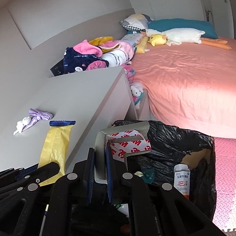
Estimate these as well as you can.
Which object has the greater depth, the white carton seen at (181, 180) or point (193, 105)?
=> point (193, 105)
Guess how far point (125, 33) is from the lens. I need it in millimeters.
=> about 1610 millimeters
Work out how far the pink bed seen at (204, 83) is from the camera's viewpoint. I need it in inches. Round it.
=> about 27 inches
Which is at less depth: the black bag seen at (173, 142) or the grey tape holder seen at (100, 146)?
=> the grey tape holder
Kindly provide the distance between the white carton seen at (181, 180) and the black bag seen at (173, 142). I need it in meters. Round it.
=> about 0.16 meters
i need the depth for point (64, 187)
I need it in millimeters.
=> about 62 millimeters
